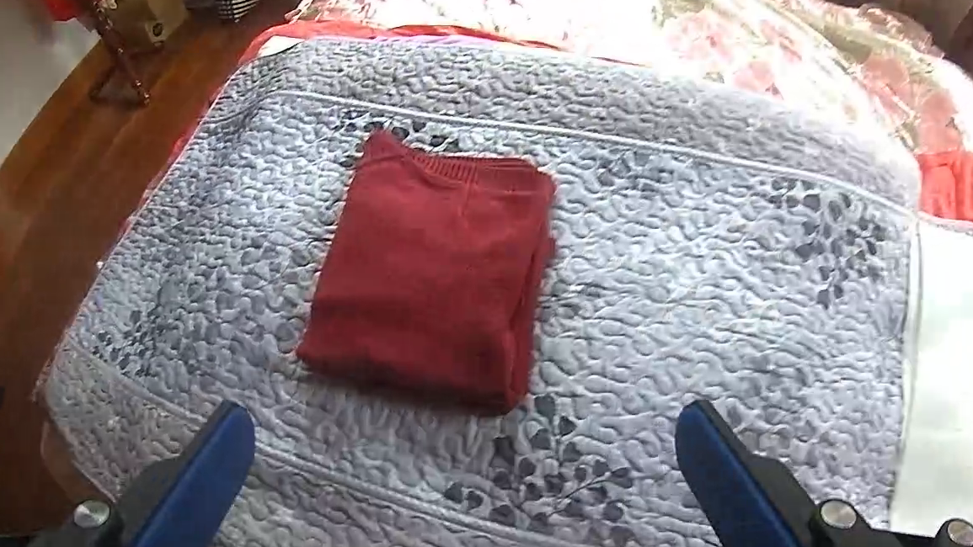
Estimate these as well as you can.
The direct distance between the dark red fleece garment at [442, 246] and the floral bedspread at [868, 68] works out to 122 centimetres.
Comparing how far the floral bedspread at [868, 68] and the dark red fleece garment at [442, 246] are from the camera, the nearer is the dark red fleece garment.
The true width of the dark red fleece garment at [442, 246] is 23 centimetres.
